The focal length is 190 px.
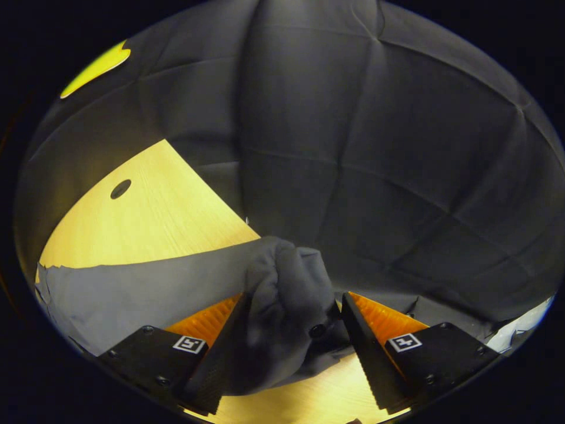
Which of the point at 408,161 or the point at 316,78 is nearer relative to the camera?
the point at 316,78

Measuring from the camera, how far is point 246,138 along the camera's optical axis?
0.409 m

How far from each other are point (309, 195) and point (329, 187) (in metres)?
0.061

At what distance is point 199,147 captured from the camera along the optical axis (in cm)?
42.3

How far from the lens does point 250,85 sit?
0.994 feet

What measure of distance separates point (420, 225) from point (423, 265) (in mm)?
198

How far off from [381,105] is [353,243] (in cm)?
42.8

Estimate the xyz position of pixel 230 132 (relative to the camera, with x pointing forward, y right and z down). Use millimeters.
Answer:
(402, -126, -214)

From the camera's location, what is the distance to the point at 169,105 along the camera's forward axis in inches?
11.45

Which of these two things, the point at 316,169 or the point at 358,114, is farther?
the point at 316,169

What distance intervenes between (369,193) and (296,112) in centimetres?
25.4

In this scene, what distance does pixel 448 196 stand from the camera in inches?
11.74

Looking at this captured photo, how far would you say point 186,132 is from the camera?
36.8 centimetres

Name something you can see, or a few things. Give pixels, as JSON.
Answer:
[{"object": "sleeve", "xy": [149, 288]}, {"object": "tabletop", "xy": [144, 218]}]

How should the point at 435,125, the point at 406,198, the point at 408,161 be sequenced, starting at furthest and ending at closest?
the point at 406,198 → the point at 408,161 → the point at 435,125

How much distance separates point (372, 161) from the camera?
343 millimetres

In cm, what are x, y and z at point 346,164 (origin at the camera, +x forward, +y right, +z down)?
(36.9, 13.4, -11.5)

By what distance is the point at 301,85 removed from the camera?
0.267 metres
